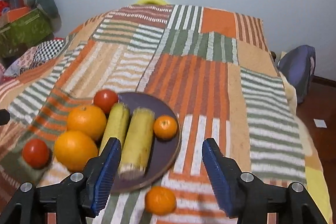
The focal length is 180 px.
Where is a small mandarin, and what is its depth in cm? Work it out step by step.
Position in the image: (165, 127)
Opposite edges: (152, 127), (178, 127)
Span in pixels = 178 - 152 = 26 px
Physical span: about 3.6 cm
Distance = focal length * physical span / span in pixels = 180 * 3.6 / 26 = 24.9 cm
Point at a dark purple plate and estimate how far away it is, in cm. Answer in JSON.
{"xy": [165, 158], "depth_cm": 23.5}
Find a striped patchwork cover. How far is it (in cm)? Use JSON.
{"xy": [194, 74], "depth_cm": 39.6}
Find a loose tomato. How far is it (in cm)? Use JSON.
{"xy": [35, 153], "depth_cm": 22.5}
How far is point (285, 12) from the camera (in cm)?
100.1
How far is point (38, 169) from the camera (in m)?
0.236
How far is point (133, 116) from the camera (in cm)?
27.4
